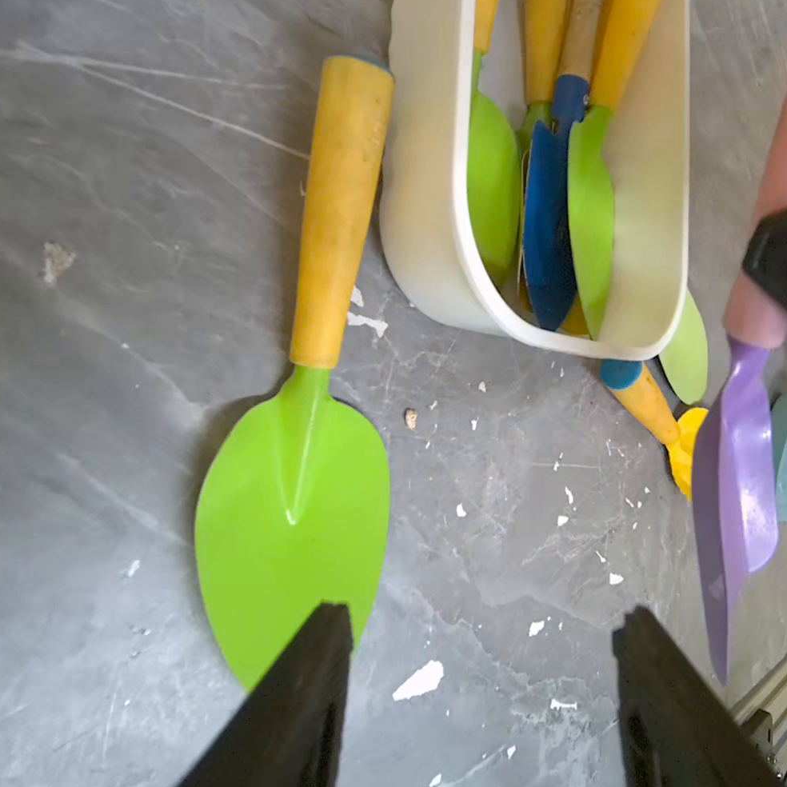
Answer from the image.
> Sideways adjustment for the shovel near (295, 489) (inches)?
left 2.4
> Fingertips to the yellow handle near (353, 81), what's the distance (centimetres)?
15.7
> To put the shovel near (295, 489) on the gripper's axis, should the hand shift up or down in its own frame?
down
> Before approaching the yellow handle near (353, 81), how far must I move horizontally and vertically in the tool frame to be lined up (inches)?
left 1.5; up 3.1
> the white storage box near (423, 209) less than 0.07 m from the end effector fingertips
no
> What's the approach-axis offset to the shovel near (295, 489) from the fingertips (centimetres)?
8.5
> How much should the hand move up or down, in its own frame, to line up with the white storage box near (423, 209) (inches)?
up 1.6
